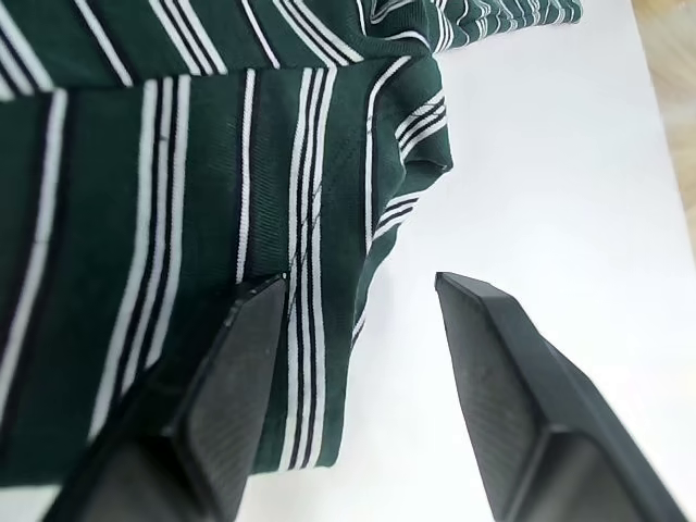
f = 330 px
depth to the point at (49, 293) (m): 0.071
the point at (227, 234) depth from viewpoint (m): 0.090
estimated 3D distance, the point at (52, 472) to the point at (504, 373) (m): 0.105
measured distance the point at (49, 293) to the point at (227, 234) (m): 0.040
